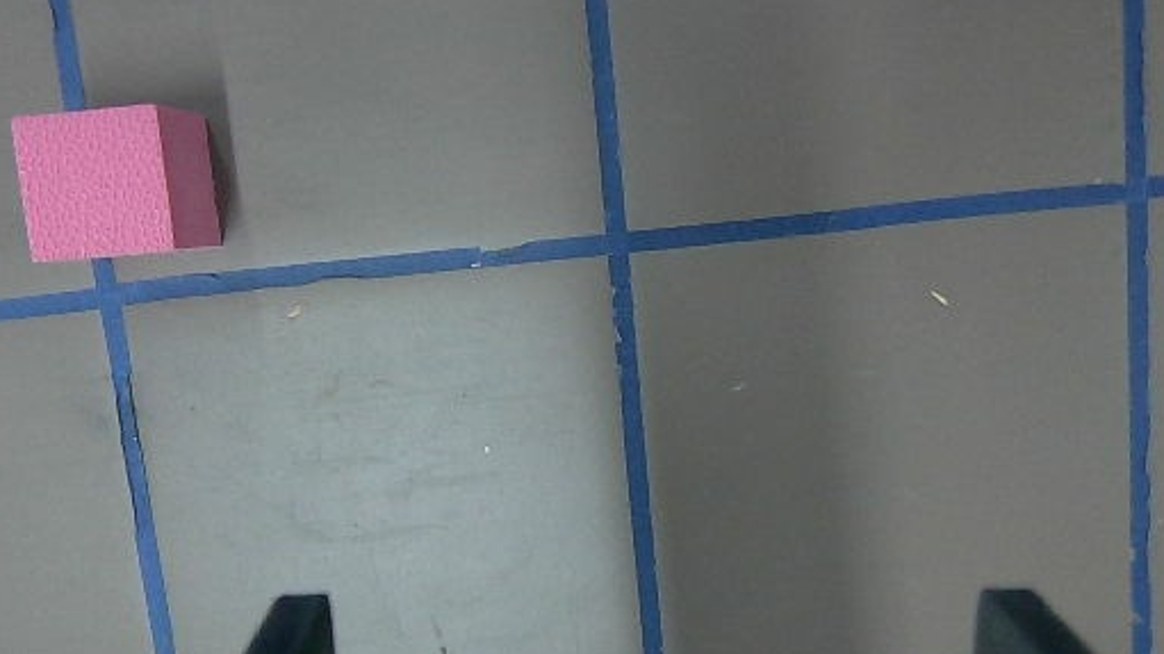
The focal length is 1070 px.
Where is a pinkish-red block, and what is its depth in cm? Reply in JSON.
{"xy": [115, 185], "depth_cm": 43.2}
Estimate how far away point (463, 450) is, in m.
0.51
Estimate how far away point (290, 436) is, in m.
0.51
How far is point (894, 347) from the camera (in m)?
0.50
